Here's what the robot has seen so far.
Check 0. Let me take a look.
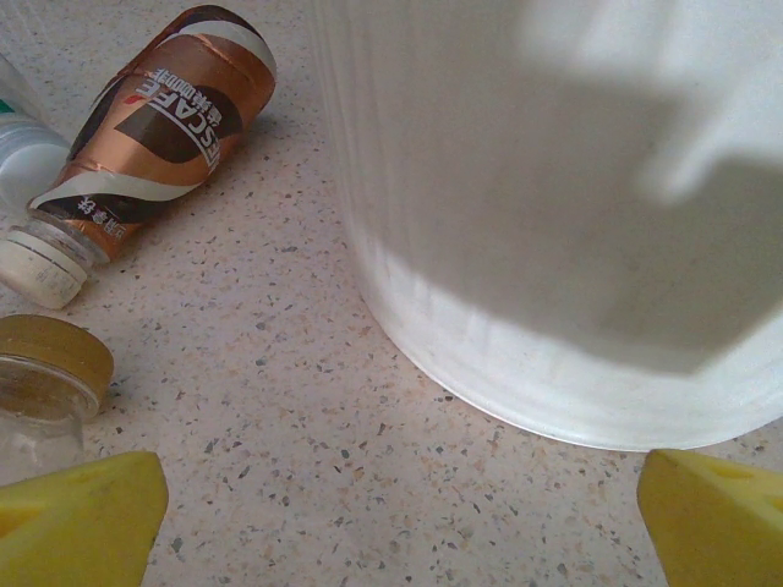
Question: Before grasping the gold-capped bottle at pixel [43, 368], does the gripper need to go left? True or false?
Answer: true

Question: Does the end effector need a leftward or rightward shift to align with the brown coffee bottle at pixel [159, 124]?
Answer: The lateral correction needed for the brown coffee bottle at pixel [159, 124] is to the left.

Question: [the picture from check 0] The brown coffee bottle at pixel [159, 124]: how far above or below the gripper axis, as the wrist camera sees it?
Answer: Measured in the wrist cam image, the brown coffee bottle at pixel [159, 124]'s vertical distance from the end effector's aim line is 49 millimeters up.

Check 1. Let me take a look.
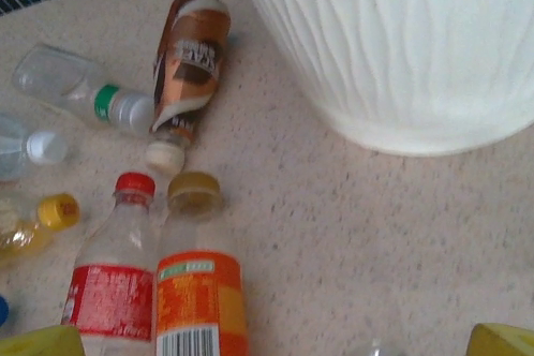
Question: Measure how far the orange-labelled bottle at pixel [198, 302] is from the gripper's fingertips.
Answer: Measured at the fingertips, my distance to the orange-labelled bottle at pixel [198, 302] is 158 millimeters.

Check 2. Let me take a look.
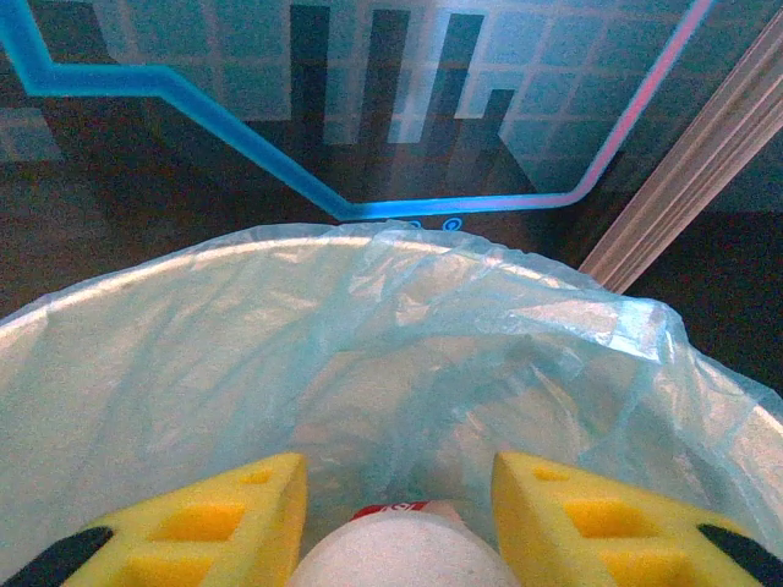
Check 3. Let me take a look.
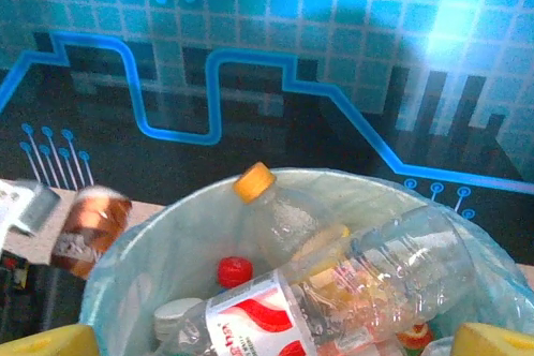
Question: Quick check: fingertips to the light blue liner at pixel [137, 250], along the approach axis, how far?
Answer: The forward offset of the light blue liner at pixel [137, 250] from the gripper's fingertips along the tool axis is 171 millimeters.

